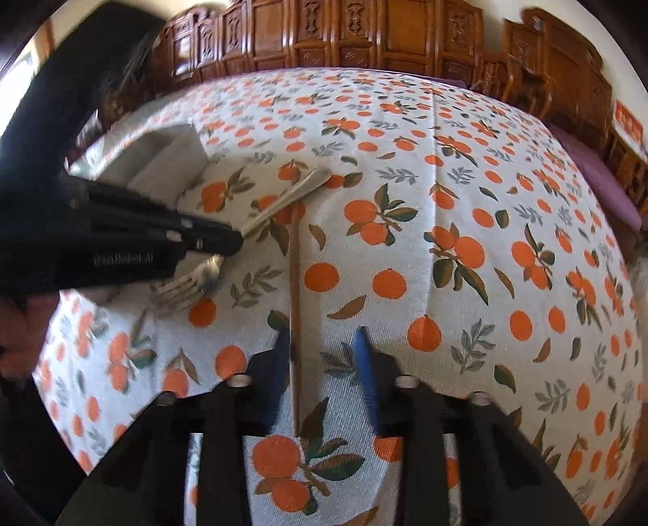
What depth would a depth sensor at the camera report for the spot at pixel (178, 401)?
Answer:
~2.6 in.
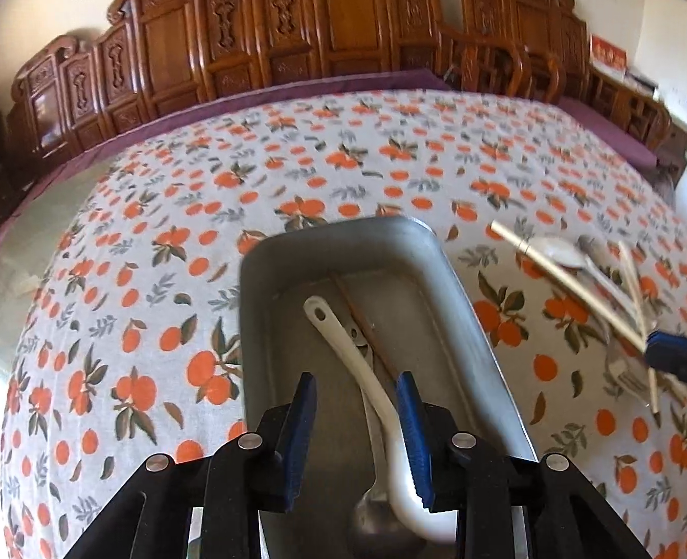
What depth would a depth sensor at the camera report for the spot at pixel (572, 283)?
Answer:
~8.4 in.
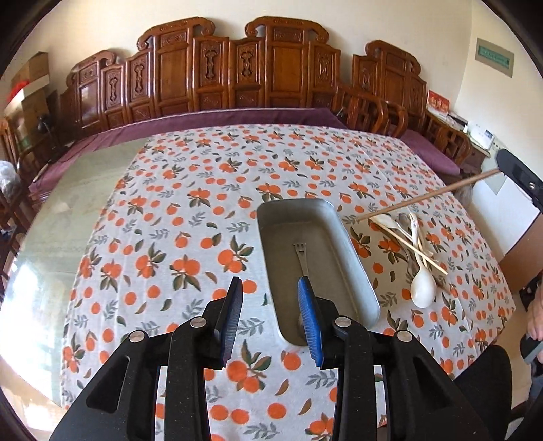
What depth would a depth sensor at the camera report for the spot at pixel (379, 198)?
Answer:
~16.5 in.
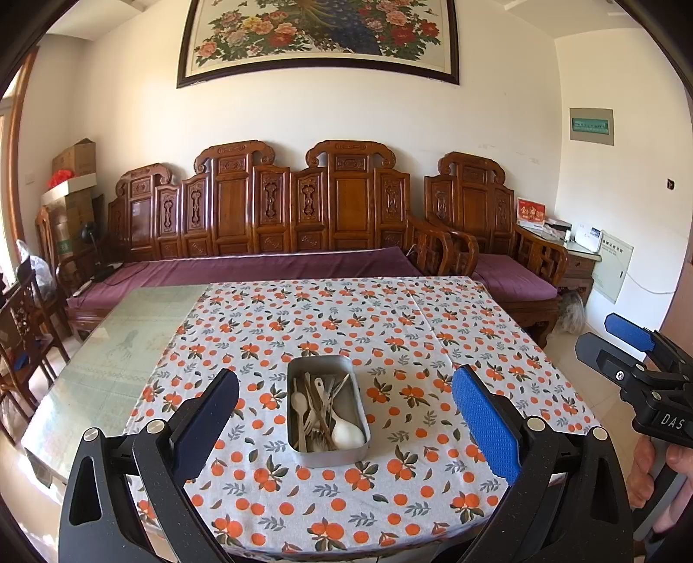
What depth would a depth sensor at the camera report for the spot at pixel (394, 317)?
Answer:
~28.3 in.
